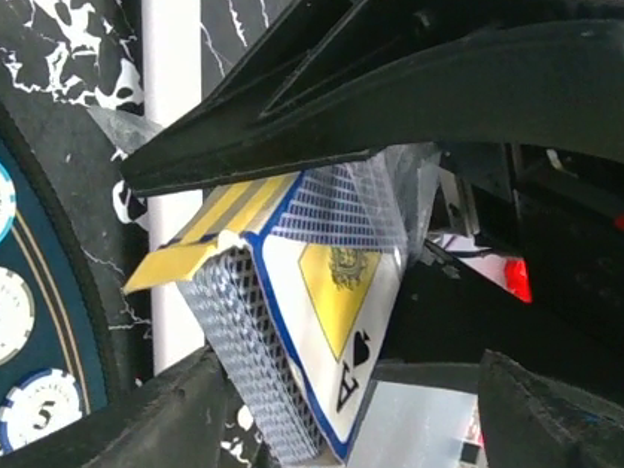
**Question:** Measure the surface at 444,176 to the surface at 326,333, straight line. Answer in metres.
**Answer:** ~0.077 metres

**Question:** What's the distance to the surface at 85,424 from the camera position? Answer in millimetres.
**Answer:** The surface at 85,424 sits about 96 millimetres away.

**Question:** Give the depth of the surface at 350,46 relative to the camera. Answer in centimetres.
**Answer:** Close to 15.5 centimetres.

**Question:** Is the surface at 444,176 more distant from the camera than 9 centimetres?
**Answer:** yes

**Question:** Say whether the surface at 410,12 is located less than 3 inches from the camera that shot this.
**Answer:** no

